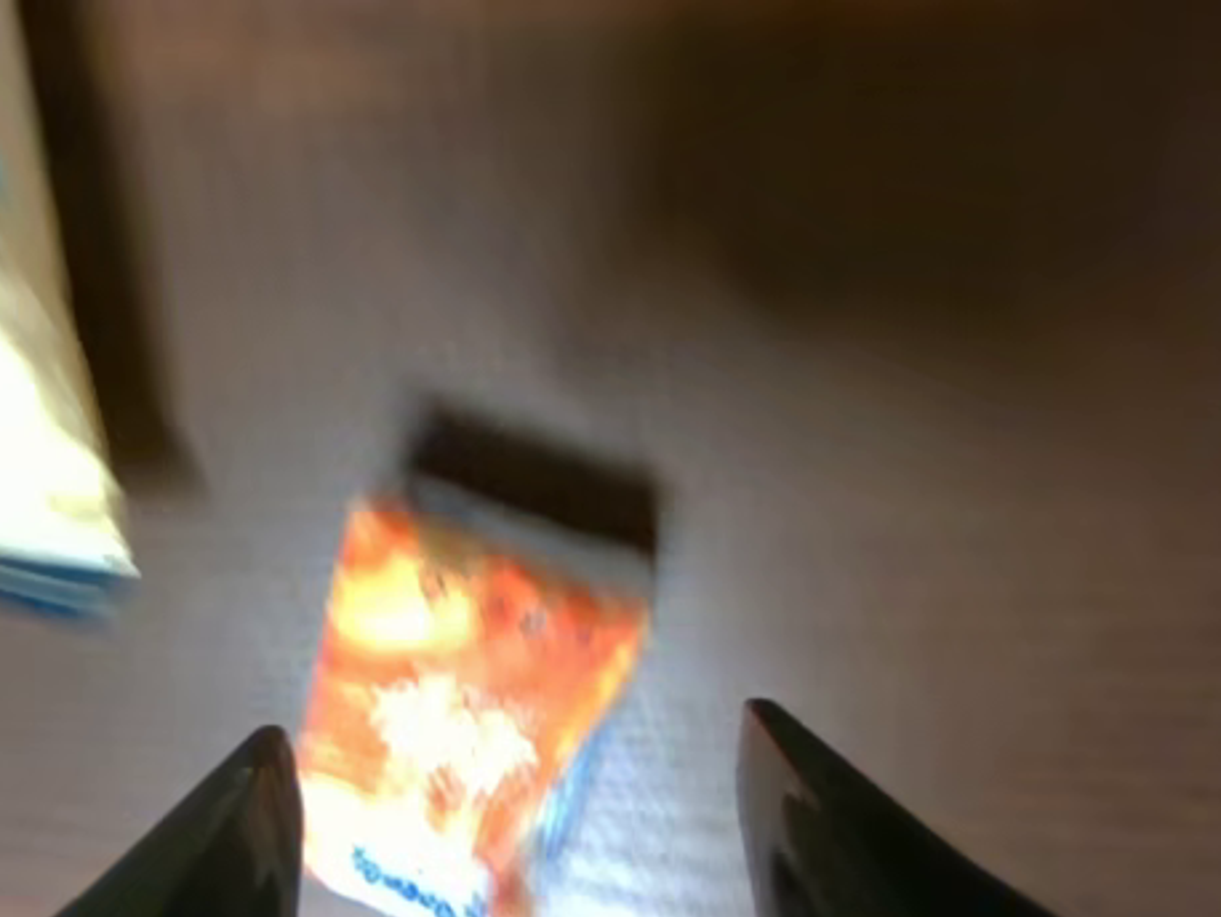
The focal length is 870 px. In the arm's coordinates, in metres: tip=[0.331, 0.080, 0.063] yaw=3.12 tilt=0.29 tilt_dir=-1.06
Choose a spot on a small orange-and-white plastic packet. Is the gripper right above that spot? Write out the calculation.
Small orange-and-white plastic packet: pixel (483, 649)
Where the gripper would land: (538, 647)
Gap right in the image ≈ -0.008 m
Gap up in the image ≈ -0.001 m
Image right, in the arm's axes = (cos(yaw), sin(yaw)) = (cos(3.12), sin(3.12)) = (-1.000, 0.022)
Image up, in the arm's axes = (-sin(yaw), cos(yaw)) = (-0.022, -1.000)
Move = gap right × image right + gap up × image up = -0.008 × (-1.000, 0.022) + (-0.001) × (-0.022, -1.000) = (0.008, 0.001) m
Target = tip + move = (0.331, 0.080) + (0.008, 0.001) = (0.339, 0.081) m
Length of the move = √(0.008² + 0.001²) = 0.008 m
Lined up (within 0.02 m)? 0.008 < 0.02, so yes
